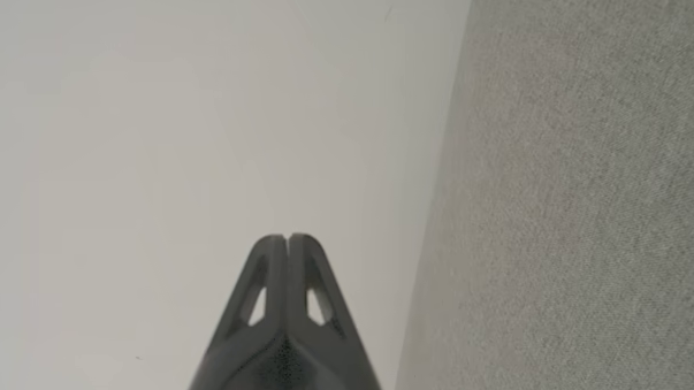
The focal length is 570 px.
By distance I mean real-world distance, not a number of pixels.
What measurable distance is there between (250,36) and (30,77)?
23.7 centimetres

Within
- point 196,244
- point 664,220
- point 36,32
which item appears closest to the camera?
point 664,220

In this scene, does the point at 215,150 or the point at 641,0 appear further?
the point at 215,150

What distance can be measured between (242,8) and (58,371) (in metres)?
0.557

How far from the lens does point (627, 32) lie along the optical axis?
0.665 ft

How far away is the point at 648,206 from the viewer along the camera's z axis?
197 millimetres

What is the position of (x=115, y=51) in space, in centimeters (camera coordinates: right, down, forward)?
(-24.0, -14.9, 56.2)

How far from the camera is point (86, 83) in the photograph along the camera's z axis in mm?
575

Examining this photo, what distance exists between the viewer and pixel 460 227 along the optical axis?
1.213 ft

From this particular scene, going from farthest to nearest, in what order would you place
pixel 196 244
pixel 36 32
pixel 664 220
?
1. pixel 196 244
2. pixel 36 32
3. pixel 664 220

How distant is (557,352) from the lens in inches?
10.00

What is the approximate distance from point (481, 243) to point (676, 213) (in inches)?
6.06

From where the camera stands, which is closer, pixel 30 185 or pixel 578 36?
pixel 578 36

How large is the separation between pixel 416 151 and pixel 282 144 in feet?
0.510

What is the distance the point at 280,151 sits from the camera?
2.121 ft

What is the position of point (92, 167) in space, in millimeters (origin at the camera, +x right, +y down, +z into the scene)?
(-290, -30, 623)

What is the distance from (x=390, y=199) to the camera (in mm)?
700

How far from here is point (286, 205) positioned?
26.91 inches

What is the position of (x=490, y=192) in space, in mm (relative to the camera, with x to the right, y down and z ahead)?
(77, -2, 320)

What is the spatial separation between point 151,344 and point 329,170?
324 mm

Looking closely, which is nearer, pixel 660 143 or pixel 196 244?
pixel 660 143

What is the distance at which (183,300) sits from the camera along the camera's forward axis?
0.711 m

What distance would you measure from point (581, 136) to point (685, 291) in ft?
0.234
